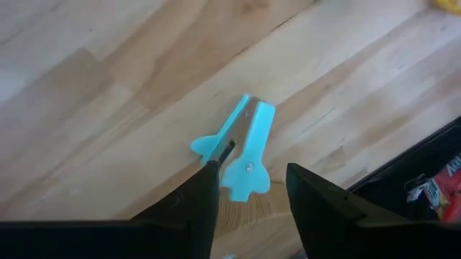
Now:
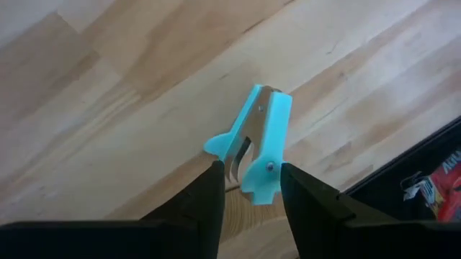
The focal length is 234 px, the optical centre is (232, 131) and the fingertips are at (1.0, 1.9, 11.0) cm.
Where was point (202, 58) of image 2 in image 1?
[199, 78]
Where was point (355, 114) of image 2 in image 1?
[345, 120]
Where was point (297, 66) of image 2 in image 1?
[284, 81]
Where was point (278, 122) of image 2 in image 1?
[260, 128]
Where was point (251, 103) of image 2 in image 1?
[239, 110]
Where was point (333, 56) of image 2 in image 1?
[318, 71]
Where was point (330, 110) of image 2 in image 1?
[320, 117]
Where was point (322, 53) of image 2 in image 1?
[307, 69]
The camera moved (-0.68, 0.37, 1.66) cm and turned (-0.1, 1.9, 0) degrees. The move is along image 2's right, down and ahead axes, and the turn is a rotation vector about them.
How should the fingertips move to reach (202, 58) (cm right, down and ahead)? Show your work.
Match in image 1: (199, 78)
Lens distortion: small
With the camera's turn undone = (199, 78) rotated by (0.1, -1.9, 0) degrees = (191, 77)
Disparity in y = 77 - 58 = 19 px
Pixels from centre = 77 - 131 = -54 px
Depth = (focal length * move down - pixels from centre * move ahead) / disparity = (234 * 0.37 - (-54) * 1.66) / 19 = (86.58 - (-89.64)) / 19 = 176.22 / 19 = 9.3 cm
Right of the camera = (x - centre x) * depth / focal length = (202 - 232) * 9.3 / 234 = -1.2 cm
Down from the camera = (y - centre y) * depth / focal length = (58 - 131) * 9.3 / 234 = -2.9 cm
Offset = (right, down, depth) - fingertips = (-1.2, -2.9, 9.3) - (1.0, 1.9, 11.0) = (-2.2, -4.8, -1.7) cm
Would closing now pinch that exact spot? no
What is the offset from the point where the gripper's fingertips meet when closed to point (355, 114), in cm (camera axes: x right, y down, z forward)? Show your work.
Match in image 1: (345, 120)
Lens distortion: small
With the camera's turn undone = (345, 120) rotated by (0.1, -1.9, 0) degrees = (336, 120)
Disparity in x = 336 - 355 = -19 px
Pixels from centre = 336 - 232 = 104 px
Depth = (focal length * move right - pixels from centre * move ahead) / disparity = (234 * (-0.68) - 104 * 1.66) / (-19) = (-159.12 - 172.64) / (-19) = -331.76 / (-19) = 17.5 cm
Right of the camera = (x - centre x) * depth / focal length = (355 - 232) * 17.5 / 234 = 9.2 cm
Down from the camera = (y - centre y) * depth / focal length = (114 - 131) * 17.5 / 234 = -1.3 cm
Offset = (right, down, depth) - fingertips = (9.2, -1.3, 17.5) - (1.0, 1.9, 11.0) = (8.2, -3.2, 6.5) cm
Would closing now pinch that exact spot? no
